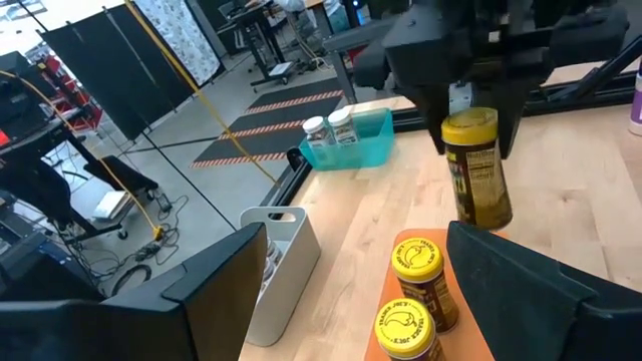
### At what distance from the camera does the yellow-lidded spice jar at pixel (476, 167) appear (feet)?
Looks like 0.9 ft.

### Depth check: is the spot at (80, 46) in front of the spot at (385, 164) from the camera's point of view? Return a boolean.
false

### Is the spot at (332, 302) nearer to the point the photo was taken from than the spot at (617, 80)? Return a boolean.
true

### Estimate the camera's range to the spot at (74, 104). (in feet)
About 8.0 ft.

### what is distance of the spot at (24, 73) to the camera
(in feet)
About 7.3 ft from the camera.

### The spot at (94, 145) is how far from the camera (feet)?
The spot at (94, 145) sits about 9.2 ft away.

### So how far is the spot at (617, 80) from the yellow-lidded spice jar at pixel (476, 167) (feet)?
That's roughly 1.6 ft.

